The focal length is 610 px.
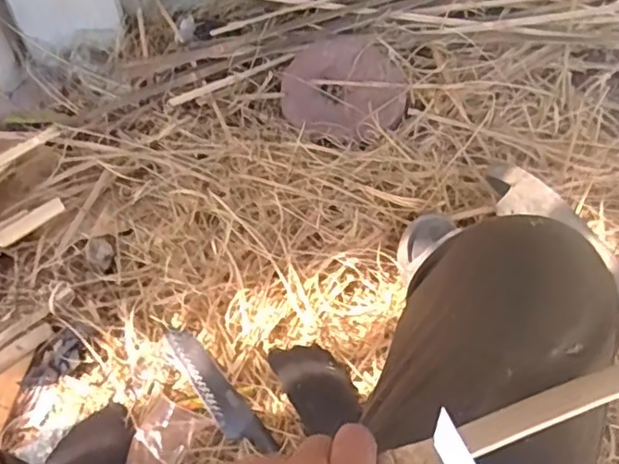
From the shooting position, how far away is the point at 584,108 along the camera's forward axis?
105.8cm

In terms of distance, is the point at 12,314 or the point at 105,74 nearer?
the point at 12,314

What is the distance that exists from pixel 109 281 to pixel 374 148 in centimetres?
44.4

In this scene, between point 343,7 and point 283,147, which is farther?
point 343,7

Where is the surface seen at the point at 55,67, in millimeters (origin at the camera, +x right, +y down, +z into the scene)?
(-453, -294, 1105)

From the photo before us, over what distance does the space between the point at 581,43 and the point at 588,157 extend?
0.303 metres

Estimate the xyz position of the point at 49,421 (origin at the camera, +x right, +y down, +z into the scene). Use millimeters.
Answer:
(-338, 247, 803)

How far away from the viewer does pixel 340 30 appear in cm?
110.4

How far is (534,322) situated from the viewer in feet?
1.135

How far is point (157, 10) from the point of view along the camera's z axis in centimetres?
116.3

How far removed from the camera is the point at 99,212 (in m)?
0.967

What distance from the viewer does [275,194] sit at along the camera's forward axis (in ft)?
2.967

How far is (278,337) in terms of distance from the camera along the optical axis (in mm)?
834

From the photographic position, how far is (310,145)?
938 mm

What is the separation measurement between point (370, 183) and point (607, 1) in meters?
0.685

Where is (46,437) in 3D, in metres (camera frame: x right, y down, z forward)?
(-0.334, 0.262, 0.787)

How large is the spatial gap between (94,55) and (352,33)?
1.542ft

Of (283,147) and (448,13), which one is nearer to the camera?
(283,147)

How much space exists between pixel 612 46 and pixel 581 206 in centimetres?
41.4

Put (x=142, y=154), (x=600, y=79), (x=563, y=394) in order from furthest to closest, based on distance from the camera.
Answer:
(x=600, y=79), (x=142, y=154), (x=563, y=394)

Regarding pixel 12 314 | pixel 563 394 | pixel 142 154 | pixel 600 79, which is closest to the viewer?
pixel 563 394

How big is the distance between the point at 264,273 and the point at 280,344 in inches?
4.03

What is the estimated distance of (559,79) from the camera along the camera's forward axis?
1.091 m
